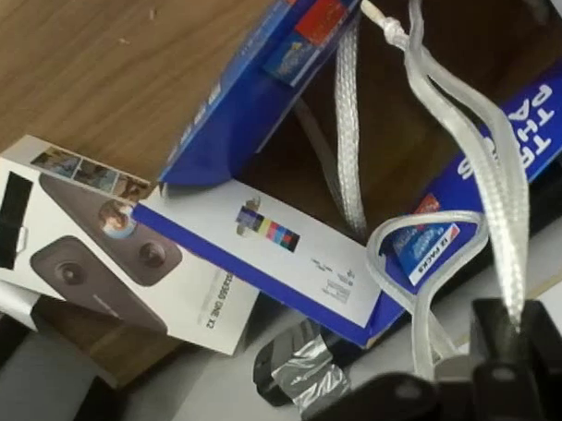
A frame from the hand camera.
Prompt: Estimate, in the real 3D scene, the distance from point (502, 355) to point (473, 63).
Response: 48.1 centimetres

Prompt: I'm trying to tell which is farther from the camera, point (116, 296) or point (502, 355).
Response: Point (116, 296)

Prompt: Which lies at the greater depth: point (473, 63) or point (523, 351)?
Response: Point (473, 63)

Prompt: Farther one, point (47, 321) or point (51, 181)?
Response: Point (47, 321)

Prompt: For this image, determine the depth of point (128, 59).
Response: 60.3 centimetres

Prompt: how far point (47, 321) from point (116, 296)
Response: 12.1 centimetres

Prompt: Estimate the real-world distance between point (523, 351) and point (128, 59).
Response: 52.4 centimetres

